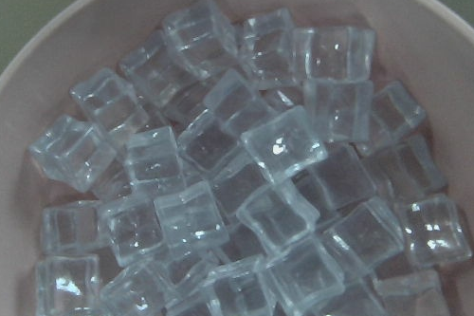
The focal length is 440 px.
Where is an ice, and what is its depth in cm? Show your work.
Location: (67, 281)
Edge pixels: (36, 287), (99, 286)
Apparent size = sqrt((99 - 36)**2 + (287 - 286)**2) = 63 px
Actual size ~ 2.5 cm
Distance from the camera = focal length * actual size / apparent size = 440 * 2.5 / 63 = 17.5 cm
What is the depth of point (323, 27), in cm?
16.7
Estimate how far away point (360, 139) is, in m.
0.171
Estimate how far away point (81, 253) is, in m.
0.181
